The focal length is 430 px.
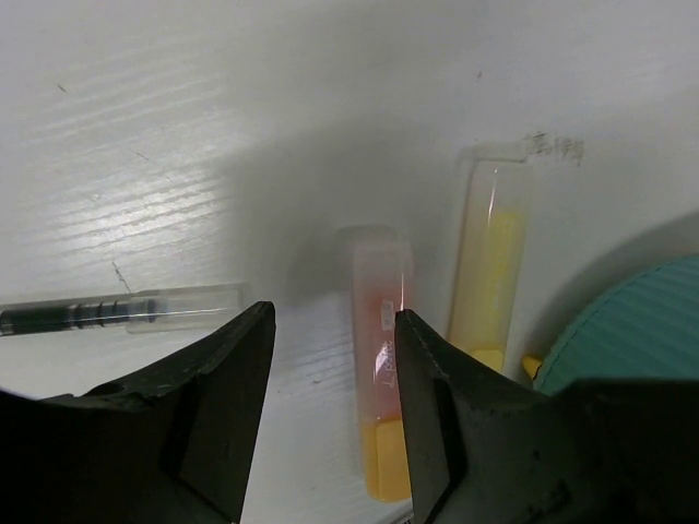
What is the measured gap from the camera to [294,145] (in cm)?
15.5

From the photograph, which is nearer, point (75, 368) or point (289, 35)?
point (289, 35)

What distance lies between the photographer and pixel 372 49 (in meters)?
0.150

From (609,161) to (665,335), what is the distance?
0.075 m

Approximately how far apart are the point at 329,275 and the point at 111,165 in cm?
8.7

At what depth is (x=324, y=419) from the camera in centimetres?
18.9

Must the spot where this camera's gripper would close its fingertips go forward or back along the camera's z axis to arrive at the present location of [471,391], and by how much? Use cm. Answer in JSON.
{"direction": "back", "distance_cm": 7.5}

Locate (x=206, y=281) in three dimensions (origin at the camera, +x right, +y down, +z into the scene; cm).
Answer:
(-5.5, 0.6, 16.5)

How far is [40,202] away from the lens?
5.88 inches

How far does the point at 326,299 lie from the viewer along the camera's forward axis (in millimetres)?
173

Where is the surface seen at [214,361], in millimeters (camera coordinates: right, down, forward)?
(-29, 21, 91)

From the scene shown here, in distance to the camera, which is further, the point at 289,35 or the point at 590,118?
the point at 590,118

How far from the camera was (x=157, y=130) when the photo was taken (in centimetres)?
14.8

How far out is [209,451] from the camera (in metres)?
0.085

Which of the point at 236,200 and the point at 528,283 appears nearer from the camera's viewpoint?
the point at 236,200

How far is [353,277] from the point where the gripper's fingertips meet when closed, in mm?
25

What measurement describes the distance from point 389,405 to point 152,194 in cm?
12.3

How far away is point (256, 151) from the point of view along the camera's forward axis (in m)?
0.154

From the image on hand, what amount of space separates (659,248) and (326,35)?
0.166 m

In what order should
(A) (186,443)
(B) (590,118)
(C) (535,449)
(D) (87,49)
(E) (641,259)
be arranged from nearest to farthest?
(C) (535,449), (A) (186,443), (D) (87,49), (B) (590,118), (E) (641,259)

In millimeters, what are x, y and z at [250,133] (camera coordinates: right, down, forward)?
(-35, -47, 152)

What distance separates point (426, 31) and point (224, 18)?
69 mm

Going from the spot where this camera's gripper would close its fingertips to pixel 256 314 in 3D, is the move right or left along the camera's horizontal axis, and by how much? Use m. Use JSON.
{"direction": "left", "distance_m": 0.022}

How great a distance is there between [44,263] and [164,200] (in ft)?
0.165

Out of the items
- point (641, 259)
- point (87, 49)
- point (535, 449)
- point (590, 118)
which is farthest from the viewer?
point (641, 259)

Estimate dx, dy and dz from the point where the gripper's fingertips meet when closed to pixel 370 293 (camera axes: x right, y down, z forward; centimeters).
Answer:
(1.4, -0.6, 2.0)

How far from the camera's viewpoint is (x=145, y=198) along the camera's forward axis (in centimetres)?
15.3
